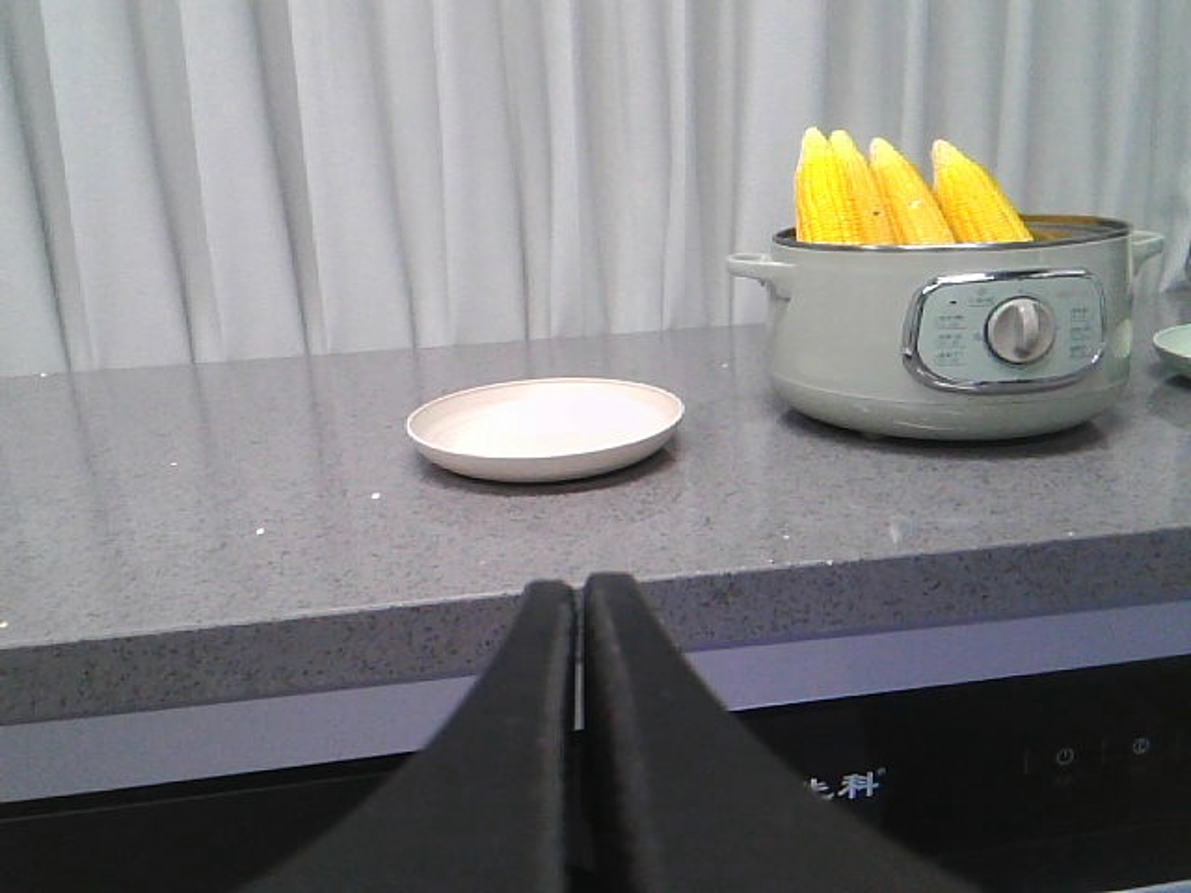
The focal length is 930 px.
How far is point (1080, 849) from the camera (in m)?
0.552
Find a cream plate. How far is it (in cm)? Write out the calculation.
Pixel: (540, 428)
Opposite edges: (406, 429), (674, 429)
Size in the image = 674 - 406 = 268 px
True size: about 18.8 cm
Distance = focal length * true size / size in the image = 930 * 18.8 / 268 = 65.2 cm
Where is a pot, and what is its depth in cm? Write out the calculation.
Pixel: (940, 343)
Opposite edges: (945, 247), (956, 438)
Size in the image = sqrt((956 - 945)^2 + (438 - 247)^2) = 191 px
True size: about 12.2 cm
Distance = focal length * true size / size in the image = 930 * 12.2 / 191 = 59.4 cm
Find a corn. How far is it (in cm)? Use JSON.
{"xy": [977, 213], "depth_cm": 70.7}
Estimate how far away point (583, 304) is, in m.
1.067
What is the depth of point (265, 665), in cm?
44.8
